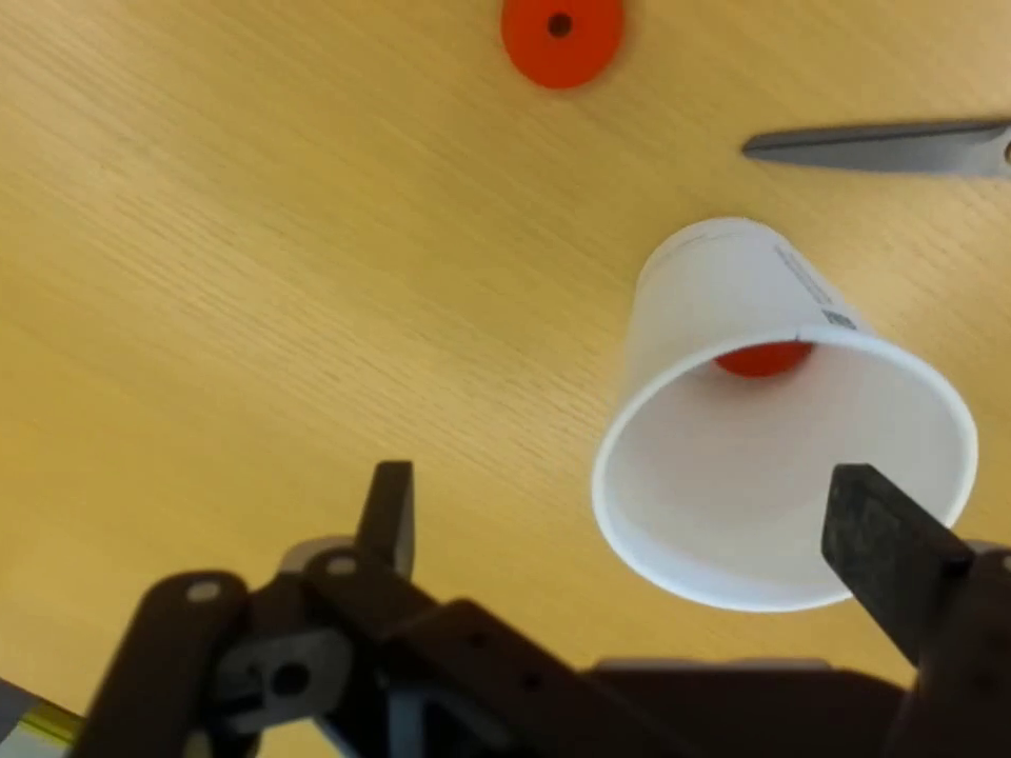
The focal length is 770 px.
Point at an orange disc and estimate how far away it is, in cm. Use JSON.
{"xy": [560, 33], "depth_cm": 23.5}
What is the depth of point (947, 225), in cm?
25.8
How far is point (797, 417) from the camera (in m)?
0.259
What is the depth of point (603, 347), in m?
0.299
